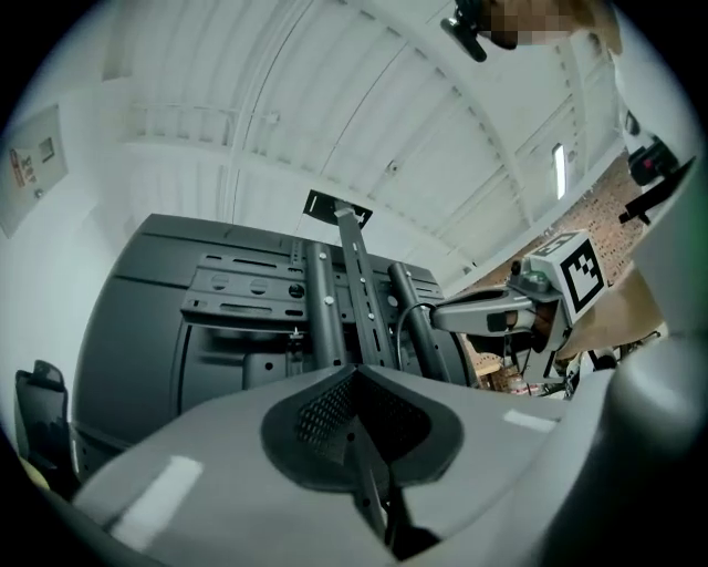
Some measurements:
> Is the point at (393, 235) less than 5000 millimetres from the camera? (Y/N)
Y
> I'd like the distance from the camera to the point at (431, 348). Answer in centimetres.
29.8 centimetres
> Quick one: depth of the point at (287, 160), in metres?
1.239 metres
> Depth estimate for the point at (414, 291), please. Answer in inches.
14.7 inches
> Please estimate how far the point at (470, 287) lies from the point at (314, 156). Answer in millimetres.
3667 millimetres
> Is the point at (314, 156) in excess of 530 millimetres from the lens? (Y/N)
Y
